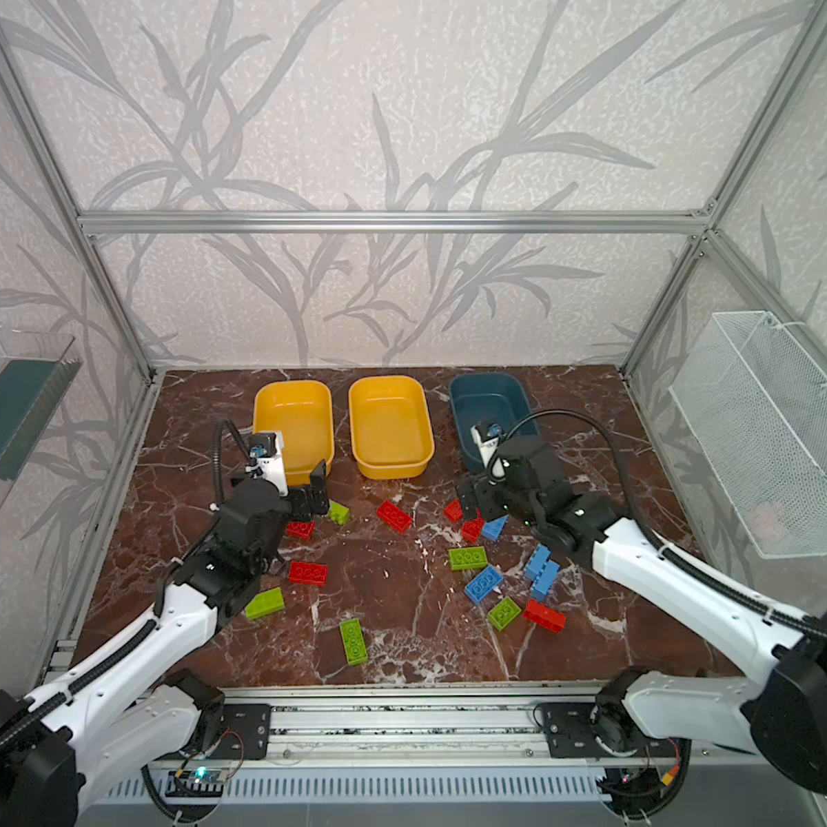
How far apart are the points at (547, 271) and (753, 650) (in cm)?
81.2
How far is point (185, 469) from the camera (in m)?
1.053
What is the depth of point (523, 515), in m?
0.662
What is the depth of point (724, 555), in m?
0.960
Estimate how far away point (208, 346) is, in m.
1.224
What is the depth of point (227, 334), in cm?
119.2
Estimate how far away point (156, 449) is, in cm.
108.9
